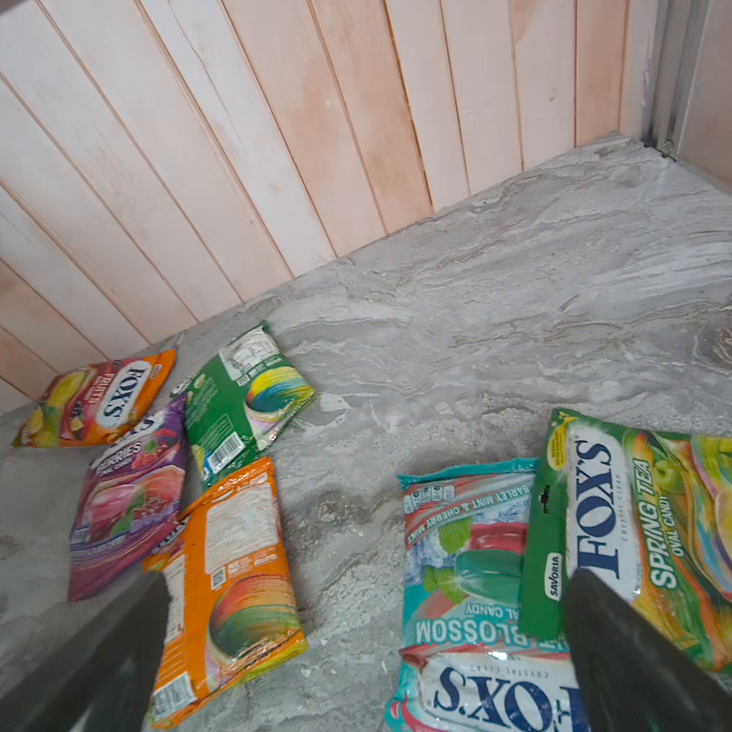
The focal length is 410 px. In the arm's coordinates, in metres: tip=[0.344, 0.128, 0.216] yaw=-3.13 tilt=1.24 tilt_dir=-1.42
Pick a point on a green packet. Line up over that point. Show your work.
Green packet: pixel (707, 524)
Spot straight below the gripper: (479, 680)
Offset right in the image ≈ 0.132 m
Offset up in the image ≈ 0.057 m
Image right, in the arm's axes = (cos(yaw), sin(yaw)) = (cos(-3.13), sin(-3.13)) = (-1.000, -0.012)
Image up, in the arm's axes = (-sin(yaw), cos(yaw)) = (0.012, -1.000)
Move = offset right · image right + offset up · image up = 0.132 · (-1.000, -0.012) + 0.057 · (0.012, -1.000) = (-0.131, -0.059) m
Goal = tip + move = (0.344, 0.128) + (-0.131, -0.059) = (0.213, 0.069) m
Length of the move = √((-0.131)² + (-0.059)²) = 0.144 m
Lined up to begin with (within 0.02 m)? 0.144 ≥ 0.02, so no
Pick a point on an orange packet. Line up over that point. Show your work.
Orange packet: pixel (232, 631)
Spot straight below the gripper: (479, 680)
Offset right in the image ≈ -0.158 m
Offset up in the image ≈ 0.033 m
Image right, in the arm's axes = (cos(yaw), sin(yaw)) = (cos(-3.13), sin(-3.13)) = (-1.000, -0.012)
Image up, in the arm's axes = (-sin(yaw), cos(yaw)) = (0.012, -1.000)
Move = offset right · image right + offset up · image up = -0.158 · (-1.000, -0.012) + 0.033 · (0.012, -1.000) = (0.158, -0.031) m
Goal = tip + move = (0.344, 0.128) + (0.158, -0.031) = (0.502, 0.097) m
Length of the move = √(0.158² + (-0.031)²) = 0.161 m
Lined up to begin with (within 0.02 m)? 0.161 ≥ 0.02, so no
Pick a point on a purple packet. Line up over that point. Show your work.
Purple packet: pixel (130, 499)
Spot straight below the gripper: (479, 680)
Offset right in the image ≈ -0.291 m
Offset up in the image ≈ 0.141 m
Image right, in the arm's axes = (cos(yaw), sin(yaw)) = (cos(-3.13), sin(-3.13)) = (-1.000, -0.012)
Image up, in the arm's axes = (-sin(yaw), cos(yaw)) = (0.012, -1.000)
Move = offset right · image right + offset up · image up = -0.291 · (-1.000, -0.012) + 0.141 · (0.012, -1.000) = (0.293, -0.138) m
Goal = tip + move = (0.344, 0.128) + (0.293, -0.138) = (0.637, -0.010) m
Length of the move = √(0.293² + (-0.138)²) = 0.324 m
Lined up to begin with (within 0.02 m)? 0.324 ≥ 0.02, so no
